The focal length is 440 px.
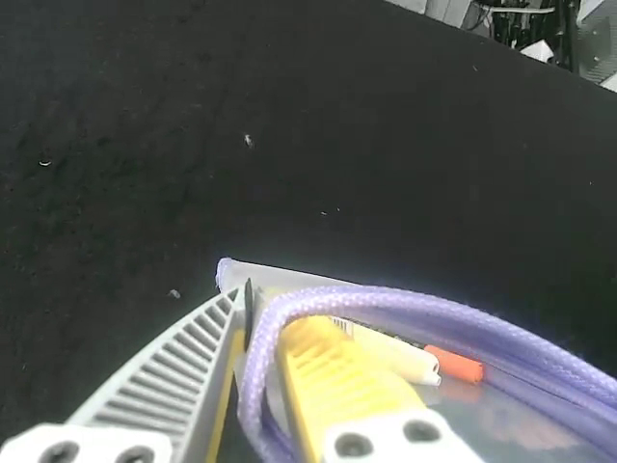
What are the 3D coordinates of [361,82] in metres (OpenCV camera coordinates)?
(0.048, -0.109, 0.333)

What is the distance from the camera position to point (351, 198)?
307 millimetres

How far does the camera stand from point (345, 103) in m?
0.33

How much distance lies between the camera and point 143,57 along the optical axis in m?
0.31

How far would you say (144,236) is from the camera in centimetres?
27.8

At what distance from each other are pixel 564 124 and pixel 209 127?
0.915ft

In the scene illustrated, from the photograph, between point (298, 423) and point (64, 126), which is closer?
point (298, 423)

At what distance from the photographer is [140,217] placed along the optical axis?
11.07 inches

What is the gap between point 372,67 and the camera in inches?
13.34

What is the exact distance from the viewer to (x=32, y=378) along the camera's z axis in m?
0.25

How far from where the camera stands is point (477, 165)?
1.083ft

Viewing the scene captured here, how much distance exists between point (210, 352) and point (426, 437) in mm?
51

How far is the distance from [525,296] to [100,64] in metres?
0.34

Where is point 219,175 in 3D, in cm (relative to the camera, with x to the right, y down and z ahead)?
(-5.3, -3.4, 29.7)

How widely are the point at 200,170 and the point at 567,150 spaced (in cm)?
28.3

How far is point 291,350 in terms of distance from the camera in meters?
0.10

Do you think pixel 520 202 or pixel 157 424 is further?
pixel 520 202

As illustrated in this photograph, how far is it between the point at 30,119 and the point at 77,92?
0.04m

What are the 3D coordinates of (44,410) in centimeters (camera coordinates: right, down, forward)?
(-14.1, 10.3, 24.4)

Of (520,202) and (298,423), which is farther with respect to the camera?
(520,202)

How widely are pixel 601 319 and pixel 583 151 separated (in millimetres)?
131
